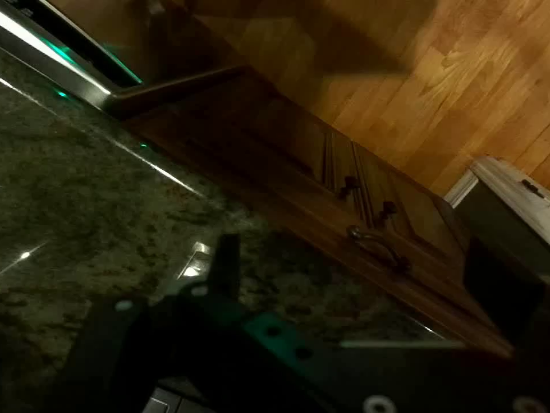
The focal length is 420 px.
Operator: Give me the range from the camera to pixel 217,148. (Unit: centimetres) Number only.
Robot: 52.8
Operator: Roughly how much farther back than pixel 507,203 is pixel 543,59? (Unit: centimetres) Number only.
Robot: 17.5
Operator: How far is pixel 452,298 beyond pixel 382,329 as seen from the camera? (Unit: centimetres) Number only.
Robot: 10.4
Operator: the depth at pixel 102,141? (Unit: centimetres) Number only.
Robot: 38.8
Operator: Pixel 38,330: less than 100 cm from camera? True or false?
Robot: True.
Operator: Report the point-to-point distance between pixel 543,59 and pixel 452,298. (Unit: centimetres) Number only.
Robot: 93.6
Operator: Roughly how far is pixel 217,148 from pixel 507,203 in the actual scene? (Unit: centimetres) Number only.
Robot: 74.3
